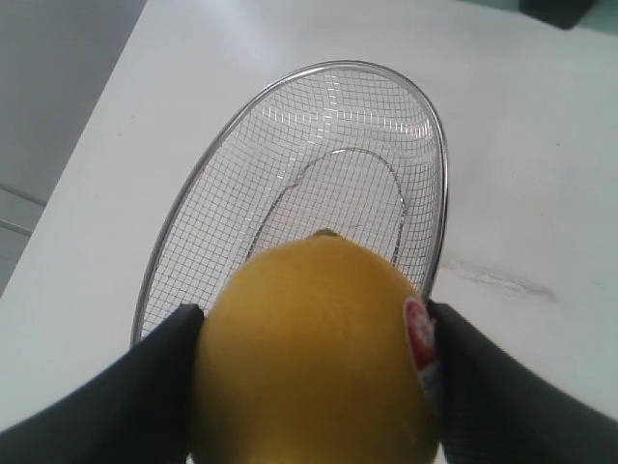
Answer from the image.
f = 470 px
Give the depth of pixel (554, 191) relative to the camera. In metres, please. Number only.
0.335

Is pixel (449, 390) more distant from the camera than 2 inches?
Yes

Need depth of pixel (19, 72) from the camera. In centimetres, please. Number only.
82.4

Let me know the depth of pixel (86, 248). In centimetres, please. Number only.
51.3

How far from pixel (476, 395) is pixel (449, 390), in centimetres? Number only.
1.4

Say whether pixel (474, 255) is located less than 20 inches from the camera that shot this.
Yes

